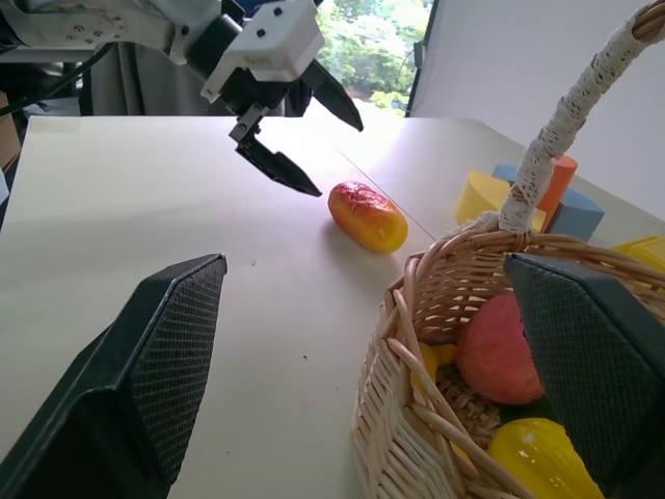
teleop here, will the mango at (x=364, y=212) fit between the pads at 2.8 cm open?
No.

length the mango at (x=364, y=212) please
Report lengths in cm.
About 9.1 cm.

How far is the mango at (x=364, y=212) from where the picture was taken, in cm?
About 39.8 cm.

